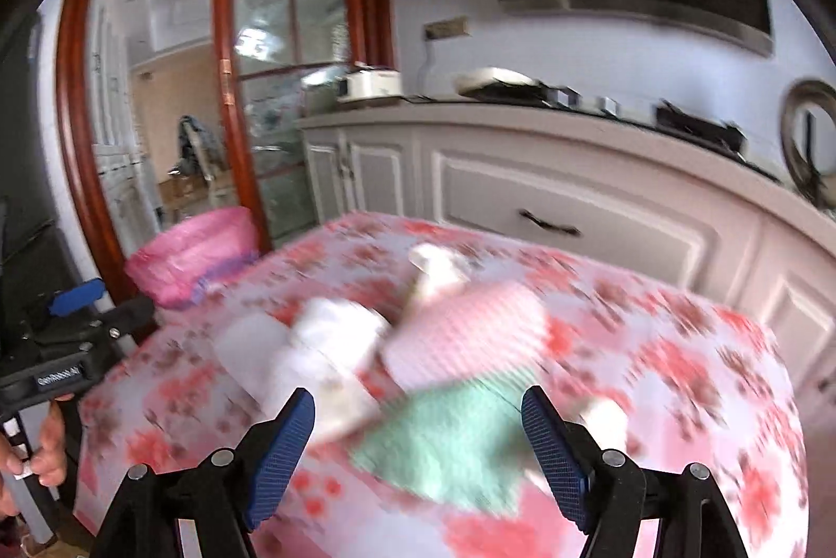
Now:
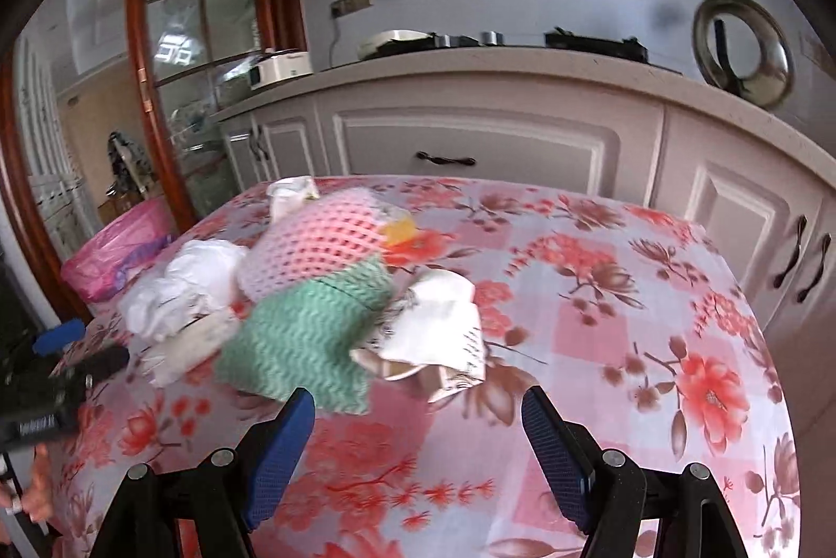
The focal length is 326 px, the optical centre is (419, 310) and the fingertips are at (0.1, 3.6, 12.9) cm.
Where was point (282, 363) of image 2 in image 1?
[440, 464]
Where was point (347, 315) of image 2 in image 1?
[504, 421]
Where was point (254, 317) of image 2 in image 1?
[410, 411]
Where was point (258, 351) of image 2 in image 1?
[414, 447]
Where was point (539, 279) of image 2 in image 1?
[651, 389]
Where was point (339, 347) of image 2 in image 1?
[497, 453]
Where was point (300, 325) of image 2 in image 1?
[459, 427]
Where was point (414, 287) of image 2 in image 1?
[584, 414]
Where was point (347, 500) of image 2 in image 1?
out of view
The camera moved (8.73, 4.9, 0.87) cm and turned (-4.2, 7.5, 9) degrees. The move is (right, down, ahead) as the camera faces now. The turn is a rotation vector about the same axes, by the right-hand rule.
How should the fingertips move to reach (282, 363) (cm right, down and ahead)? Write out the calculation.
Same point in image 1: (440, 464)
Lens distortion: too large to triangulate
Depth ≈ 18.9 cm
Right of the camera ≈ -8.5 cm
Down from the camera ≈ 3.3 cm
Offset = (right, down, depth) - fingertips = (-8.5, 3.3, 18.9) - (0.1, 3.6, 12.9) = (-8.6, -0.3, 6.0) cm
If I closed now, would that point be between the fingertips? no
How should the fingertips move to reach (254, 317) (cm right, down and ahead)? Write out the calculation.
Same point in image 1: (410, 411)
Lens distortion: too large to triangulate
Depth ≈ 19.8 cm
Right of the camera ≈ -11.0 cm
Down from the camera ≈ 0.5 cm
Offset = (right, down, depth) - fingertips = (-11.0, 0.5, 19.8) - (0.1, 3.6, 12.9) = (-11.1, -3.1, 6.9) cm
If I closed now, would that point be between the fingertips? no
